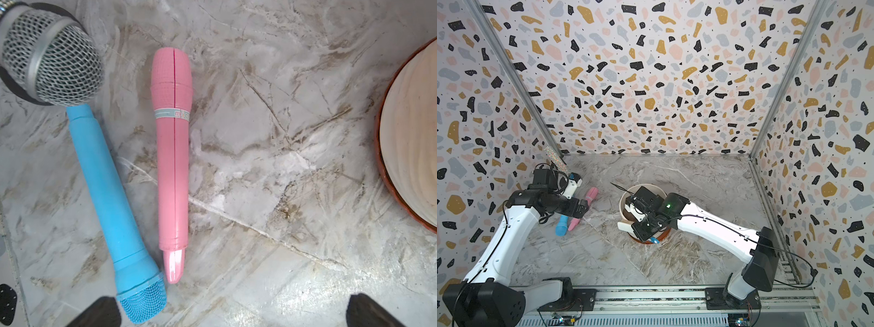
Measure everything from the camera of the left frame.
**Give the straight-line distance between the silver microphone seen at (48,61) and the tool tip. Answer in inches.**
Close to 6.1 inches.

**Give the along-axis distance from the fingertip plane to the pink microphone seen at (171,160). Answer in inches.**
6.5 inches ahead.

**fingers to the blue microphone seen at (110,192) how far
Answer in inches.**
It measures 8.2 inches.

**What left-right shift would put the TCP in line with the pink microphone seen at (171,160) in inches?**
2.6 inches to the left.

